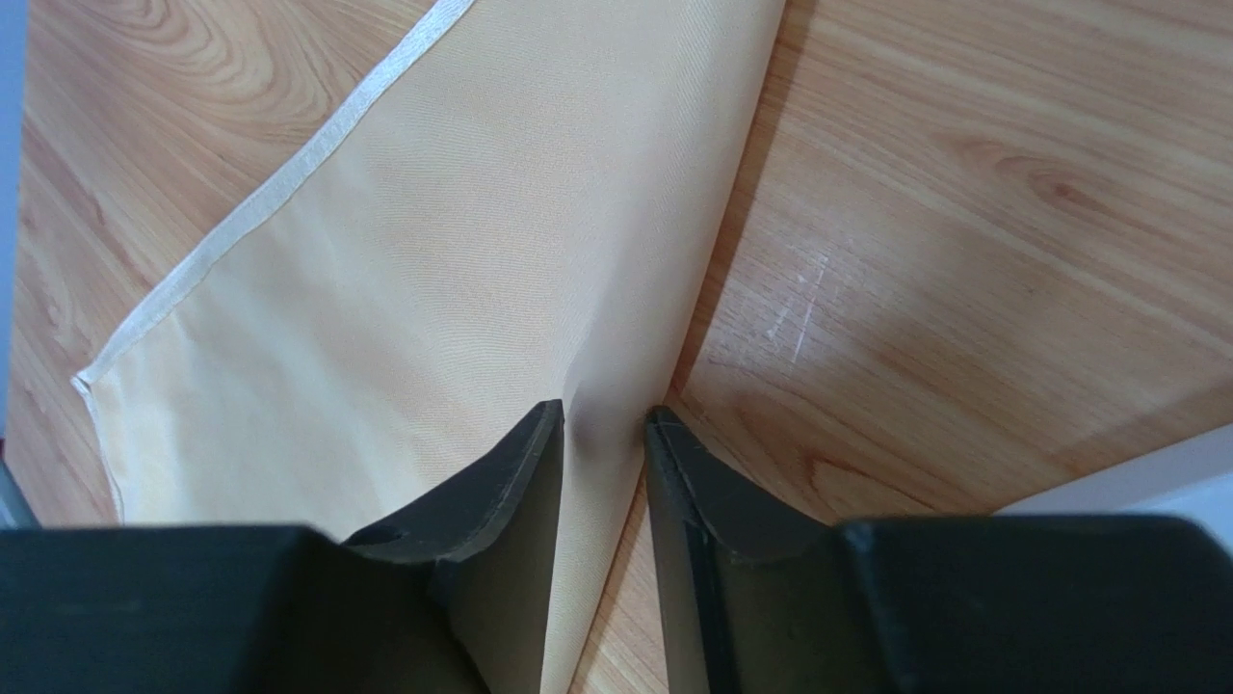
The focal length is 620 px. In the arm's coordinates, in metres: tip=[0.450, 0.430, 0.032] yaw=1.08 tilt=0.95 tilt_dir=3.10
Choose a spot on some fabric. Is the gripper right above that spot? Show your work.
Fabric: pixel (447, 278)
Spot straight below the gripper: (613, 414)
Offset right in the picture ≈ -0.061 m
Offset up in the picture ≈ 0.035 m
Picture right, in the arm's axes = (cos(yaw), sin(yaw)) = (cos(1.08), sin(1.08)) = (0.471, 0.882)
Picture up, in the arm's axes = (-sin(yaw), cos(yaw)) = (-0.882, 0.471)
Move = offset right · picture right + offset up · picture up = -0.061 · (0.471, 0.882) + 0.035 · (-0.882, 0.471) = (-0.060, -0.037) m
New position = tip + move = (0.450, 0.430) + (-0.060, -0.037) = (0.390, 0.393) m
Length of the move = √((-0.060)² + (-0.037)²) = 0.070 m
Lined up (within 0.02 m)? 0.070 ≥ 0.02, so no
